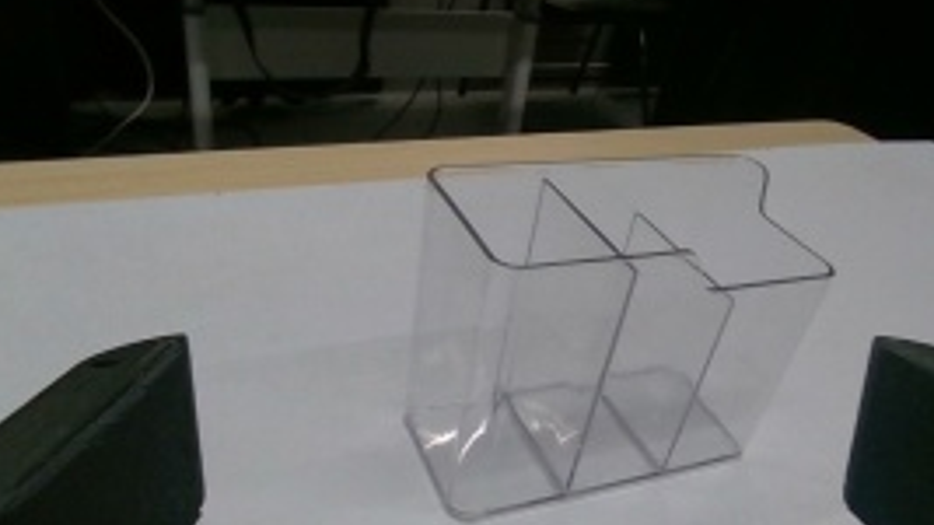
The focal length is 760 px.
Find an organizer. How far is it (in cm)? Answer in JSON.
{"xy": [620, 292], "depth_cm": 21.3}
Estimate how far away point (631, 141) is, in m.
0.608
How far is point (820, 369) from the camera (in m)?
0.358
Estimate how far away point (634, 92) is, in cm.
258.2
